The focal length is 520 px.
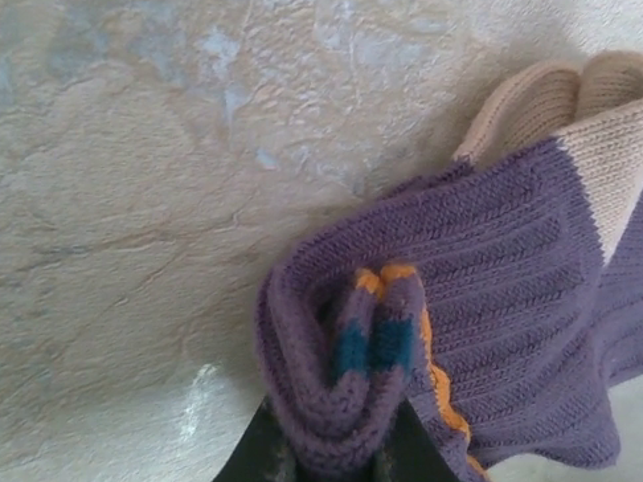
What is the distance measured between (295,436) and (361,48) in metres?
0.07

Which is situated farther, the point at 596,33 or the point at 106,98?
the point at 596,33

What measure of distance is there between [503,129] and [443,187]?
0.058 ft

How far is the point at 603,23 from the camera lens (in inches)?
4.41

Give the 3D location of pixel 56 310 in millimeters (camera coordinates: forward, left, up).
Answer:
(86, 44, -11)

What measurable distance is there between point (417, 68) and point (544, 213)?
0.04 m

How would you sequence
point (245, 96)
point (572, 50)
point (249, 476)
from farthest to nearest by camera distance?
point (572, 50)
point (245, 96)
point (249, 476)

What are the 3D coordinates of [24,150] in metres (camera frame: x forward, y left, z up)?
(0.076, 0.044, 0.014)

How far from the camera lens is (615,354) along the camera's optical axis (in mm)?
140

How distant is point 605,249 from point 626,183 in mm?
15

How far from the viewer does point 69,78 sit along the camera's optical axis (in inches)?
2.95

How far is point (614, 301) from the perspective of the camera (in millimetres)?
126

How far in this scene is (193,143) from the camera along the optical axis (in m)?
0.09

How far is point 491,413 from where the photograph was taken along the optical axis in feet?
0.38

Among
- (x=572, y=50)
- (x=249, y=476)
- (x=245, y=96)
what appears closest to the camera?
(x=249, y=476)

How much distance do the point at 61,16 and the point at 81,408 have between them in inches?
2.61

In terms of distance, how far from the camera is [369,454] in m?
0.07

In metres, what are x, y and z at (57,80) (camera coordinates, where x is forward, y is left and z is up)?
(0.074, 0.039, 0.024)

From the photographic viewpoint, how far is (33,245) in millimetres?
81

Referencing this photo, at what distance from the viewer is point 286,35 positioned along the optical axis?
3.35 inches

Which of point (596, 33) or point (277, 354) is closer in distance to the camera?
point (277, 354)

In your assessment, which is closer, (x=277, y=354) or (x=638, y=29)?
(x=277, y=354)
